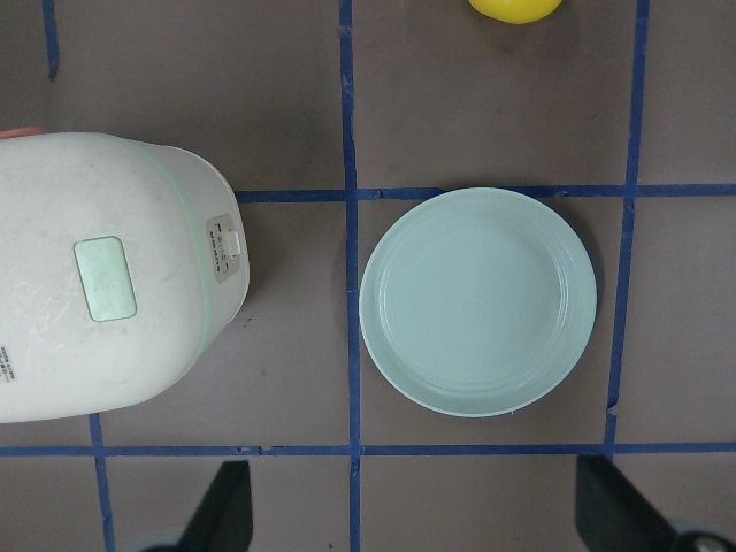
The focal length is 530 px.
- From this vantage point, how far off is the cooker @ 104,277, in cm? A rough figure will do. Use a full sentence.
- The distance from the camera to the cooker @ 104,277 is 29 cm.
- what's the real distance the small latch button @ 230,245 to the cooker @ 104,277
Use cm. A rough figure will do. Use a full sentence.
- Measured point to point, the small latch button @ 230,245 and the cooker @ 104,277 are 11 cm apart.
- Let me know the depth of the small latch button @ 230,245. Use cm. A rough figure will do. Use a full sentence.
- The z-distance from the camera to the small latch button @ 230,245 is 39 cm.
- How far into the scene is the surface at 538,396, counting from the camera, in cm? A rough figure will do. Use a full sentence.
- Measured from the camera, the surface at 538,396 is 47 cm away.
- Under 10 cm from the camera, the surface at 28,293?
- no
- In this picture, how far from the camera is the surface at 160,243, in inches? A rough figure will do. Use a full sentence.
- From the lens, the surface at 160,243 is about 11 in away.
